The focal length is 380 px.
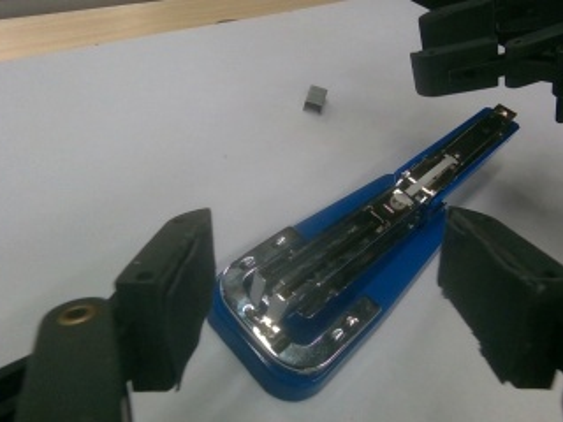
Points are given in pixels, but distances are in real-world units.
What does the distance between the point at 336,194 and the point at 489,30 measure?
11.8cm

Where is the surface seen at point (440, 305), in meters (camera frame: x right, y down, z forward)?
(0.074, 0.044, 0.176)

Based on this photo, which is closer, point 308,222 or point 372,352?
point 372,352

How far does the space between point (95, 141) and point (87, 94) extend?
0.149 feet

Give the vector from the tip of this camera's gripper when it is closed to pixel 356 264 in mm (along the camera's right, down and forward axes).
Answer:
(17, 14, 36)

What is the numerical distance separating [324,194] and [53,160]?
0.458 feet

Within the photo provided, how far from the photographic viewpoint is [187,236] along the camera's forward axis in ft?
0.277

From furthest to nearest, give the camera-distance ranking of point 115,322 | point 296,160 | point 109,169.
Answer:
point 296,160, point 109,169, point 115,322

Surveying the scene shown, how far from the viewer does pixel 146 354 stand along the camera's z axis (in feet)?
0.233

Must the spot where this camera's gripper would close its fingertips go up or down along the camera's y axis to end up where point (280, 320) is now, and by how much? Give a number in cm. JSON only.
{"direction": "down", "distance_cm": 3.2}

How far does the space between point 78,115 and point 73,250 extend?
95 mm

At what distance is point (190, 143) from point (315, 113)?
0.094 m

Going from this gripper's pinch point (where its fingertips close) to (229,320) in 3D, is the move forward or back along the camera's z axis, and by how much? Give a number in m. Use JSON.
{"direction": "forward", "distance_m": 0.029}

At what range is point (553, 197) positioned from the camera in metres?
0.253

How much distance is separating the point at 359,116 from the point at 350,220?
0.454 ft

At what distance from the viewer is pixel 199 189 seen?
0.648ft

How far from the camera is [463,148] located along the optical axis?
0.686 ft

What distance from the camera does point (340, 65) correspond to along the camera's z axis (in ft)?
1.061

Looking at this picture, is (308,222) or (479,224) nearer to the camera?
(479,224)

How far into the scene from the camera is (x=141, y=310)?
0.068 meters

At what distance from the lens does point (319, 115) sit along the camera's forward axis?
0.265m

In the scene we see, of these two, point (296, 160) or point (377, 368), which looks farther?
point (296, 160)

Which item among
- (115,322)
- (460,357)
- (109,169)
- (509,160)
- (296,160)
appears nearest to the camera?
(115,322)

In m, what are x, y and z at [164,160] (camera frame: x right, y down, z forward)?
(-0.063, -0.027, 0.206)

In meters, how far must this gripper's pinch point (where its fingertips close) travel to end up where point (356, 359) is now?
0.066

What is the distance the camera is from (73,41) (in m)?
0.309

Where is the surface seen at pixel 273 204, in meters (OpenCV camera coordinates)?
(-0.004, -0.003, 0.200)
